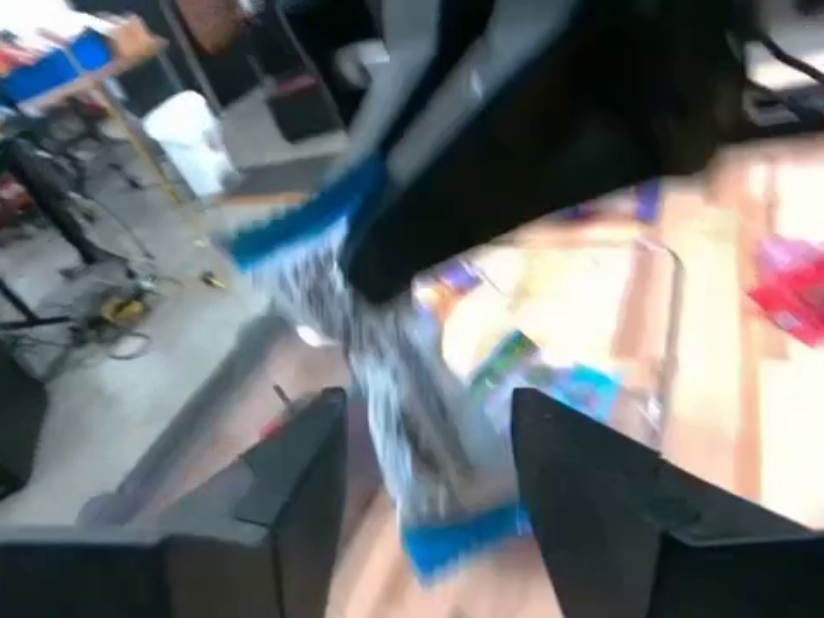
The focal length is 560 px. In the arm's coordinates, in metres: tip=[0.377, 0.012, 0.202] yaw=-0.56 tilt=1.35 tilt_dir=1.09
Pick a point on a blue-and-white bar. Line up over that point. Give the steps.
Blue-and-white bar: pixel (393, 404)
Where the gripper would land: (453, 464)
Error right in the image ~ -0.008 m
Error up in the image ~ 0.006 m
Image right, in the arm's axes = (cos(yaw), sin(yaw)) = (cos(-0.56), sin(-0.56)) = (0.847, -0.531)
Image up, in the arm's axes = (-sin(yaw), cos(yaw)) = (0.531, 0.847)
Move = error right * image right + error up * image up = -0.008 * (0.847, -0.531) + 0.006 * (0.531, 0.847) = (-0.004, 0.009) m
Target = tip + move = (0.377, 0.012) + (-0.004, 0.009) = (0.373, 0.021) m
Distance to move = sqrt((-0.004)**2 + 0.009**2) = 0.010 m
Lined up already (within 0.02 m)? 0.010 < 0.02, so yes
